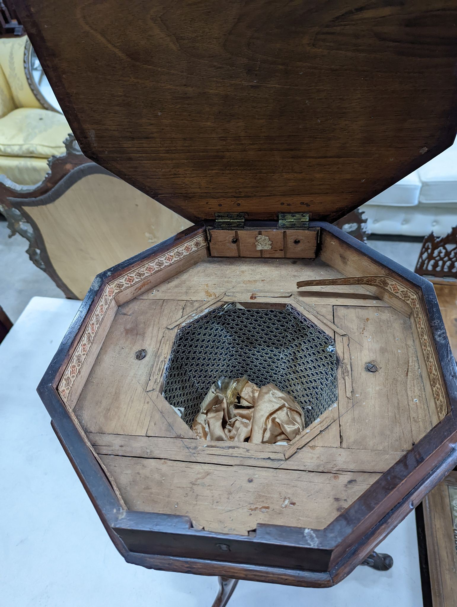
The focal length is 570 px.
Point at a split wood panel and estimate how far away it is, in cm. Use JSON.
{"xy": [236, 491], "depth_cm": 52.6}
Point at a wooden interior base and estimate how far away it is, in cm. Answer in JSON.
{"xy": [248, 468], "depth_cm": 54.1}
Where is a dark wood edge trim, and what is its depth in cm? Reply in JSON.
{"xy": [232, 570], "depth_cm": 50.7}
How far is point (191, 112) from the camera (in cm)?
56.9
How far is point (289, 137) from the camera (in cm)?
58.1
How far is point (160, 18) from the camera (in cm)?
50.6
